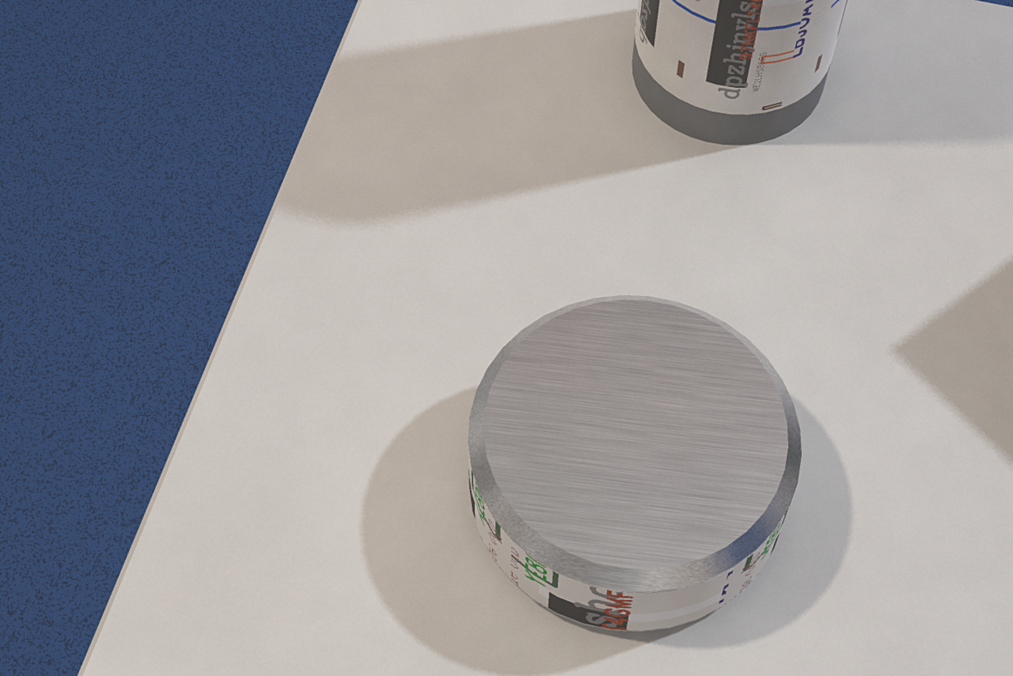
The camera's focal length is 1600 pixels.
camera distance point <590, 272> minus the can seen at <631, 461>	7.1 cm
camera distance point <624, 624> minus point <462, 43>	-11.2 cm
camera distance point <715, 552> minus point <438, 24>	-13.4 cm
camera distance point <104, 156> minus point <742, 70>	109.7 cm
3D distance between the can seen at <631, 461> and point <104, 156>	125.6 cm
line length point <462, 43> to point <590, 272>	9.7 cm
